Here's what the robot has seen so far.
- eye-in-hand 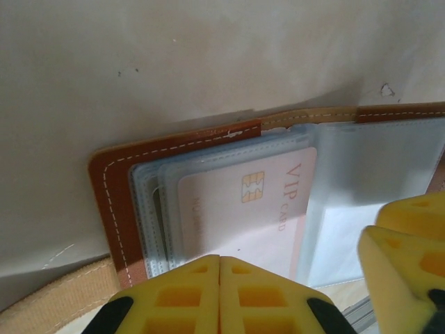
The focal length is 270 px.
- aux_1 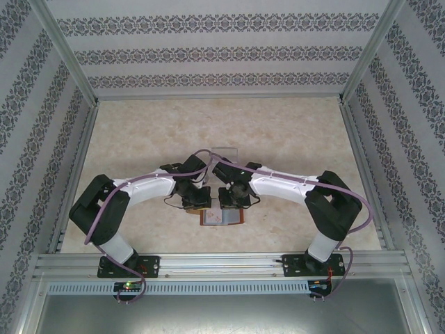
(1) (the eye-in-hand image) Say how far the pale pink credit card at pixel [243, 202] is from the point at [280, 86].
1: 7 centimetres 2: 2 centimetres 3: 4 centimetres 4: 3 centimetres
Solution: 3: 4 centimetres
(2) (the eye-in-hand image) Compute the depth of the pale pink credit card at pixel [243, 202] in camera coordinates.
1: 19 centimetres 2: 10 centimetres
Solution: 2: 10 centimetres
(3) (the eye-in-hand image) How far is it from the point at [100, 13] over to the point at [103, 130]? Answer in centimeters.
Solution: 3 centimetres
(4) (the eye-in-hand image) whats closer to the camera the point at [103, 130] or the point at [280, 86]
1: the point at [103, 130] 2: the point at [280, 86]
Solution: 1: the point at [103, 130]
